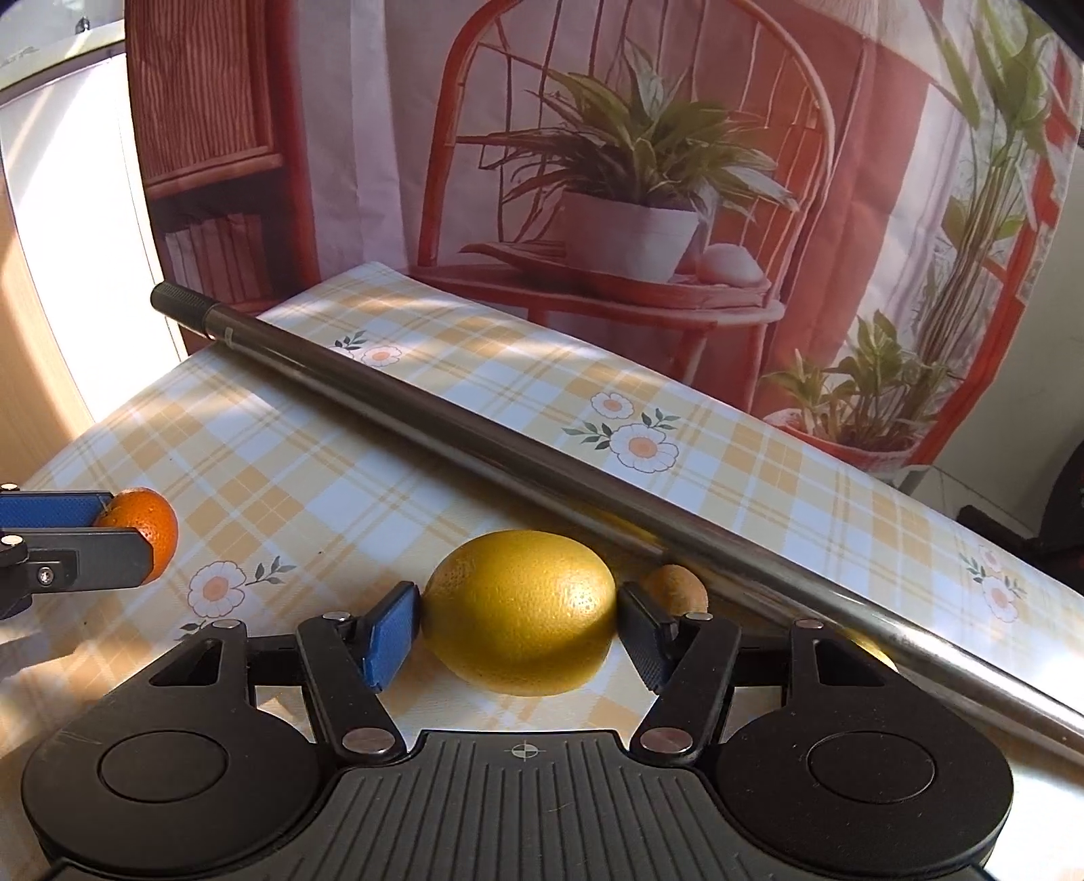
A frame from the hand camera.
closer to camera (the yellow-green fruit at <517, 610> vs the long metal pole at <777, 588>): yellow-green fruit
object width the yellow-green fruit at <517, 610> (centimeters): 5.2
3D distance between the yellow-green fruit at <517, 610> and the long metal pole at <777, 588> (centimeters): 12.5
